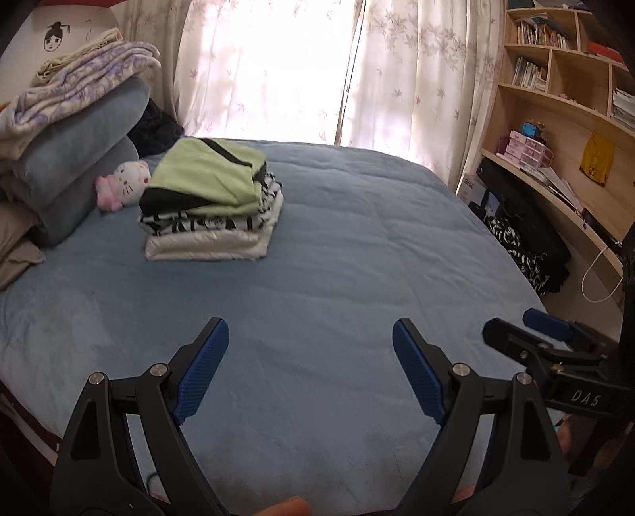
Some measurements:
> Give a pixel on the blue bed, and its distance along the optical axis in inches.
[337, 278], 23.0 in
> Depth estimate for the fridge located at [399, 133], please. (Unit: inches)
Fridge not visible
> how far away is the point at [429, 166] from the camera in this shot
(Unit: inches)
63.5
